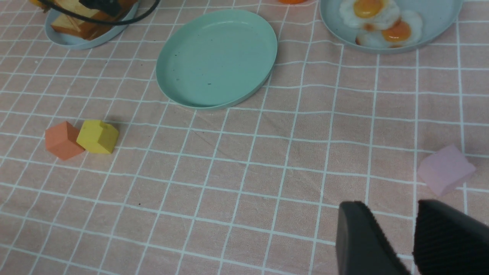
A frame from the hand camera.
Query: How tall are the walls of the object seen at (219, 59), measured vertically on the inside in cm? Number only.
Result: 1.5
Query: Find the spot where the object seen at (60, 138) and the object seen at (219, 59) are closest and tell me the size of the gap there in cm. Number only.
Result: 13.0
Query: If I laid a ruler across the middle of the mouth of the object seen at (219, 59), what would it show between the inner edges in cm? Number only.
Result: 17.8
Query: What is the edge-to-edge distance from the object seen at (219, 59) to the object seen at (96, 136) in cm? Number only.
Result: 8.7
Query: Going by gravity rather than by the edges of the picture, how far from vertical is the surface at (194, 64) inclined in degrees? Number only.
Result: 90
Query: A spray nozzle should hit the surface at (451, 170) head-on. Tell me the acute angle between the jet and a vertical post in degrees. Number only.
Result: 0
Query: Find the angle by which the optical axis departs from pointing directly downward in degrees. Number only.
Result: 33
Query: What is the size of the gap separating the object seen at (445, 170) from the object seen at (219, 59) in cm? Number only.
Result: 22.2
